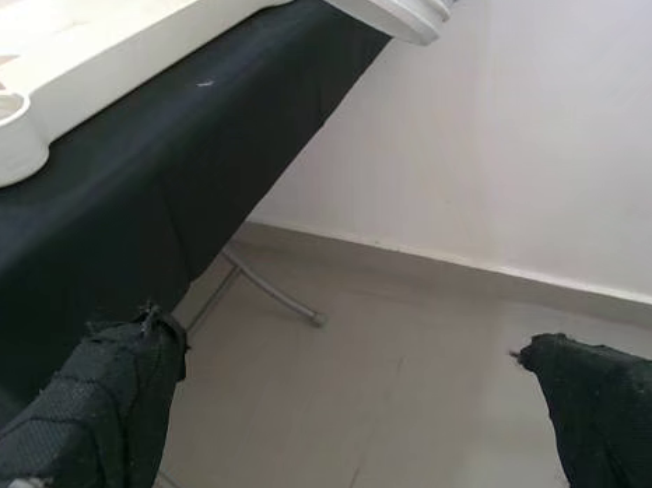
**Question:** Range to the point at 51,133 in cm?
**Answer:** 34.4cm

**Question:** How far does the camera sit from the point at 163,206 in cm?
**Answer:** 34.4cm

**Question:** Find the distance between the point at 81,73 and the camera. Use cm.
**Answer:** 36.8cm

**Question:** Which of the point at 39,31 and the point at 91,65 is the camera farther from?
**Answer:** the point at 39,31

**Question:** What distance is the point at 241,189 from the camera at in cm?
**Answer:** 42.8cm

